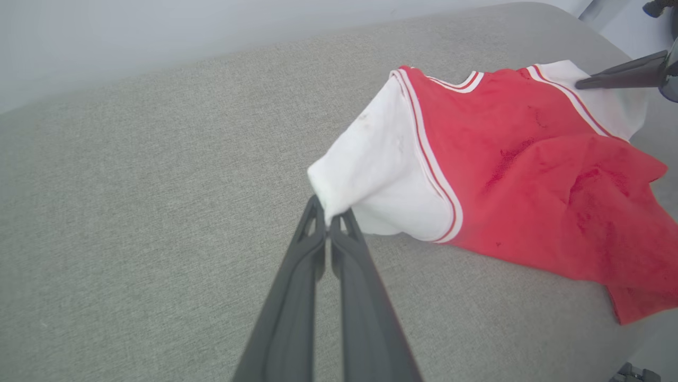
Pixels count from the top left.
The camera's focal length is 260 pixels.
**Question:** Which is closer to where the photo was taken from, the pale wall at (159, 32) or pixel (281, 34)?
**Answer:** pale wall at (159, 32)

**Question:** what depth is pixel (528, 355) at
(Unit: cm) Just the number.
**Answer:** 20.7

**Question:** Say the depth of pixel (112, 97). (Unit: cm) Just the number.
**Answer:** 29.1

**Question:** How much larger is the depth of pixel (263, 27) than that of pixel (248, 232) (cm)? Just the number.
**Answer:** 27.4

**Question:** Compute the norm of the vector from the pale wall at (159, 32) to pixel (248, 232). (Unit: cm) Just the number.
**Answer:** 43.0

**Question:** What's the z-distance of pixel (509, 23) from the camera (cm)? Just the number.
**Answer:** 43.1

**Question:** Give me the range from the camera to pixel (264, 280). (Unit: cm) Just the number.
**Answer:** 20.5

